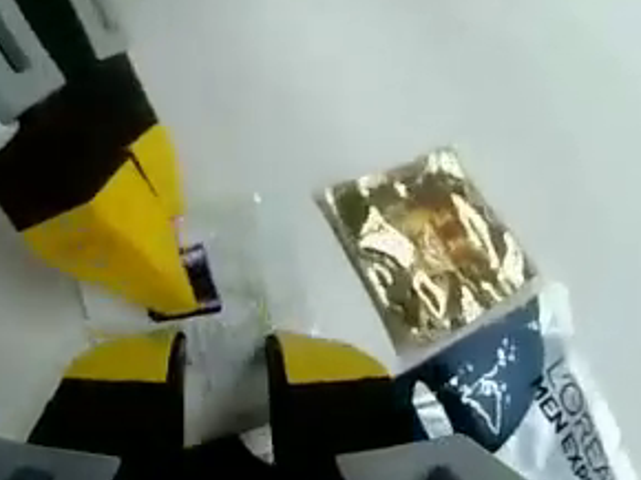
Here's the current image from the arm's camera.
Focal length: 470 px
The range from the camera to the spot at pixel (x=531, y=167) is 195 mm.
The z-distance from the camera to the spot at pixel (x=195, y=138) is 163 mm.
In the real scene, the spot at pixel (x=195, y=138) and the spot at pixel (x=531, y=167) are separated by 145 mm, point to point.
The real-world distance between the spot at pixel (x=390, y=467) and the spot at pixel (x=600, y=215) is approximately 178 mm.
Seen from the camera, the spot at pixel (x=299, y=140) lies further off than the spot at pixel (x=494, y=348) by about 25 mm.
